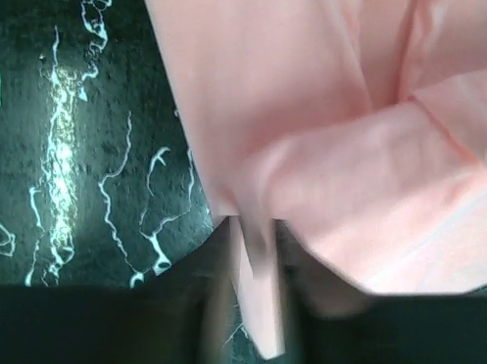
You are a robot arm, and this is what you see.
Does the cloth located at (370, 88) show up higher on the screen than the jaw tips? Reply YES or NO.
YES.
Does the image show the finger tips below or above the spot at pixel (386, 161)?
Below.
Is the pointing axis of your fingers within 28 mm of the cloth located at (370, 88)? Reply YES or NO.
NO.
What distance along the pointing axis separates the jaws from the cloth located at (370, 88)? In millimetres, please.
85 mm.
